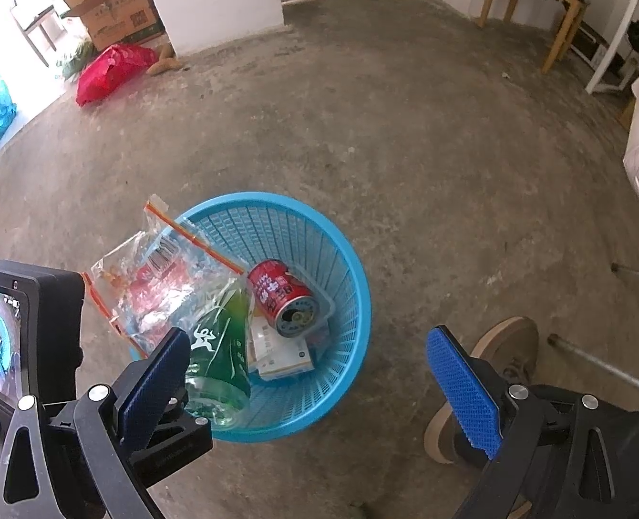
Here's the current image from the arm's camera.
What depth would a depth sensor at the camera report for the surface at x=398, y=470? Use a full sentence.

In this image, the depth of the surface at x=398, y=470 is roughly 35.1 centimeters.

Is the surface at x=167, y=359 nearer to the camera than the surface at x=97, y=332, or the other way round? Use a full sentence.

Of the two, the surface at x=97, y=332 and the surface at x=167, y=359, the one nearest the camera is the surface at x=167, y=359.

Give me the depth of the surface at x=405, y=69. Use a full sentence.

The camera sees the surface at x=405, y=69 at a depth of 64.2 centimeters.

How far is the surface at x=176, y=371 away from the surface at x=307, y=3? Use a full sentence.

The segment joining the surface at x=176, y=371 and the surface at x=307, y=3 has a length of 127.8 centimeters.

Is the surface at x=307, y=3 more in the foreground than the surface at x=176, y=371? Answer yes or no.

no

